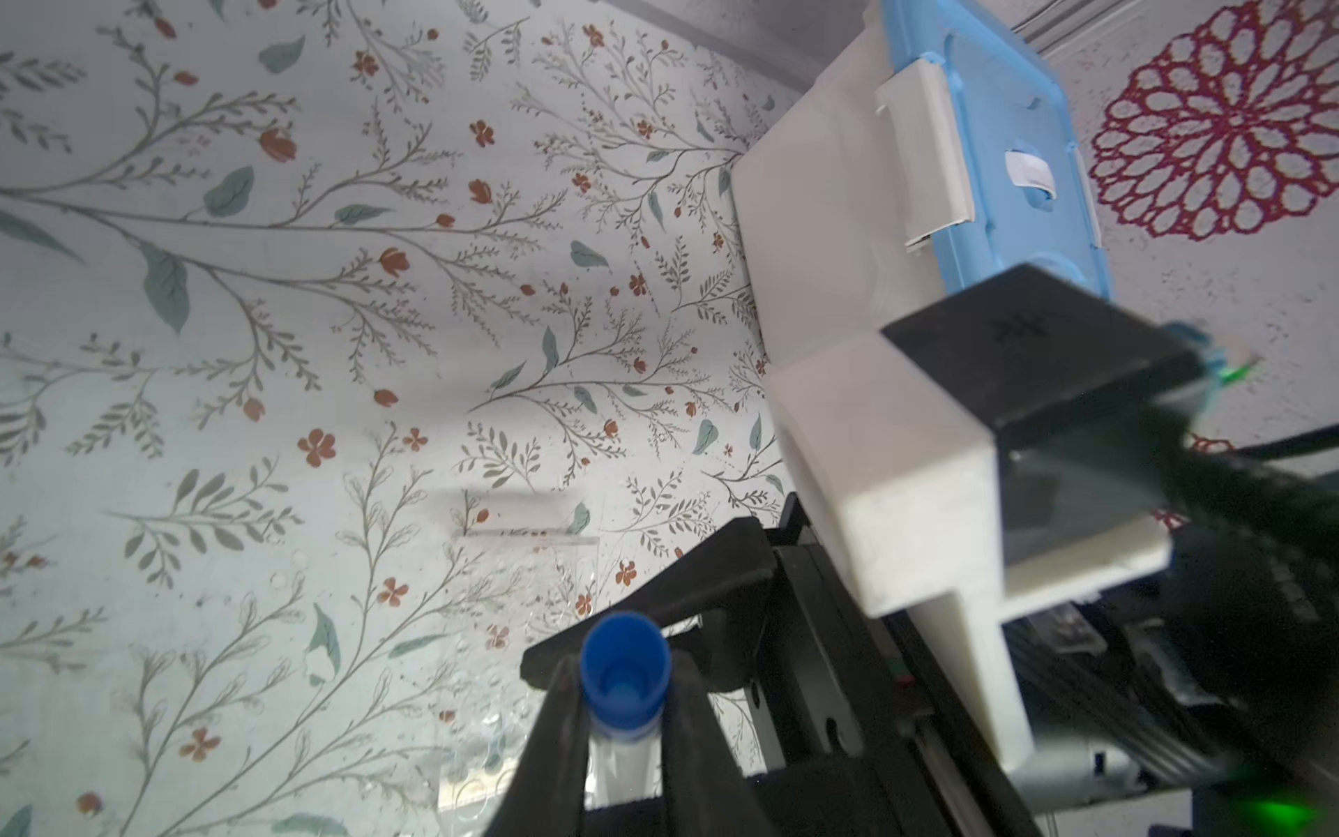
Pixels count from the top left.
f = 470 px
Someone ordered these by distance from the lens, farthest first: the blue cap at (625, 649), then the blue lid at (1011, 106). Is that wrong or correct? Answer: Wrong
Cutting a taut straight cable from the camera to each object, which object, the blue lid at (1011, 106) or the blue cap at (625, 649), gets the shorter cable? Answer: The blue cap
Would a line sliding down from the top of the photo reach the blue lid at (1011, 106) before the blue cap at (625, 649)? Answer: Yes
To find the blue cap at (625, 649) in the image after spotting the blue lid at (1011, 106), should I look left or right? Answer: Left
